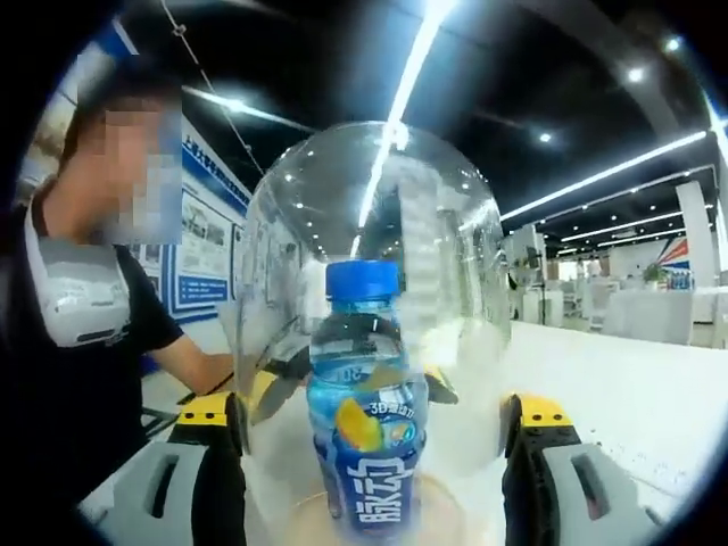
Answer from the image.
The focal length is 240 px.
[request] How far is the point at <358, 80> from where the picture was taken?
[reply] Approximately 67.5 in.
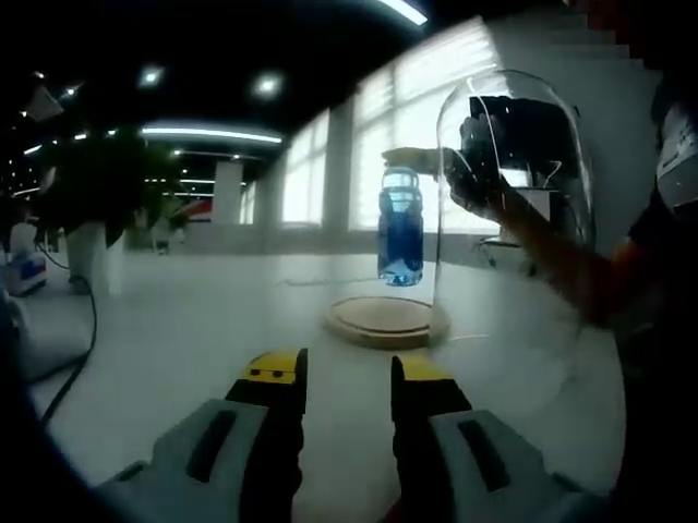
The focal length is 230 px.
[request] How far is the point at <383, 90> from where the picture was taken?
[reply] Approximately 83.8 in.
